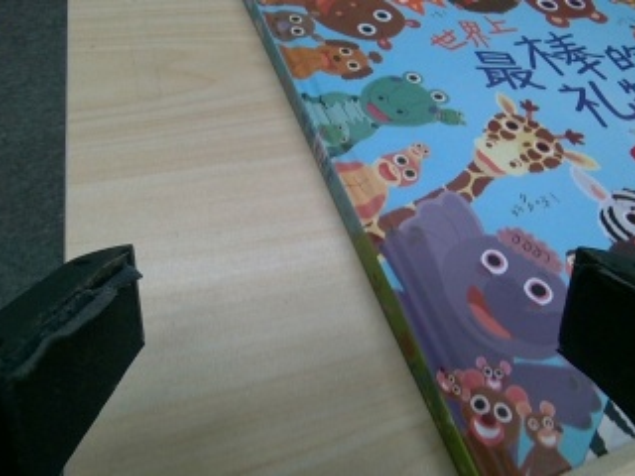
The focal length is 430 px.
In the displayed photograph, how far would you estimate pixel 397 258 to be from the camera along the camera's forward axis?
15.0 cm

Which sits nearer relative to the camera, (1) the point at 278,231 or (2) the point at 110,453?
(2) the point at 110,453

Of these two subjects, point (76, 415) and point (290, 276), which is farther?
point (290, 276)

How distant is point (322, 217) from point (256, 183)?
1.13 inches

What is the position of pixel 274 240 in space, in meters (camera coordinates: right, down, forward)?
(-0.015, 0.001, 0.149)

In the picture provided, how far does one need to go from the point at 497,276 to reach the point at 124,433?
0.13m

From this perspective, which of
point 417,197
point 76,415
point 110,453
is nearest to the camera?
point 76,415

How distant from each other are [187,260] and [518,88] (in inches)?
7.08

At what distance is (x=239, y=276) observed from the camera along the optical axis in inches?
5.56

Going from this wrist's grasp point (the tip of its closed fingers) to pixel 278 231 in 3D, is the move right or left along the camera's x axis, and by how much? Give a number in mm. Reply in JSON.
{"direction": "left", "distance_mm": 22}

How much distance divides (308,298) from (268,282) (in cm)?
1.4

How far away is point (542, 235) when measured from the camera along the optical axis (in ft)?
0.54

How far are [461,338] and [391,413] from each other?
0.111 ft

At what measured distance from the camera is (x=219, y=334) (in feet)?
0.42

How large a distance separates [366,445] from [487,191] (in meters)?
0.11

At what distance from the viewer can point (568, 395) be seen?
13.2cm

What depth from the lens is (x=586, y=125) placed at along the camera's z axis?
0.20m

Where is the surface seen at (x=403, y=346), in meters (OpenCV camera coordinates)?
(0.027, 0.034, 0.136)

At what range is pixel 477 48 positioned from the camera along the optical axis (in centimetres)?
22.8

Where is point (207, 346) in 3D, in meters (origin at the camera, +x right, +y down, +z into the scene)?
(-0.032, 0.032, 0.126)

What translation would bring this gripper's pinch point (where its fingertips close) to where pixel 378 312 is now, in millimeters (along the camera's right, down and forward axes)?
(12, 17, 27)

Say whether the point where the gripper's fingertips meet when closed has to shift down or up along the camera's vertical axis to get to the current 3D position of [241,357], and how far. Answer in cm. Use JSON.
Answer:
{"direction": "down", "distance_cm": 2.7}

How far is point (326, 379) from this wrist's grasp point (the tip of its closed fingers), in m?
0.04

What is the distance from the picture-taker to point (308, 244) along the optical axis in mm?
148

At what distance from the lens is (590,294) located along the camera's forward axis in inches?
2.99

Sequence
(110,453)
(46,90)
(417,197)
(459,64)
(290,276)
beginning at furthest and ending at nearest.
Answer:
(46,90) → (459,64) → (417,197) → (290,276) → (110,453)

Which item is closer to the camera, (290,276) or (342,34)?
(290,276)
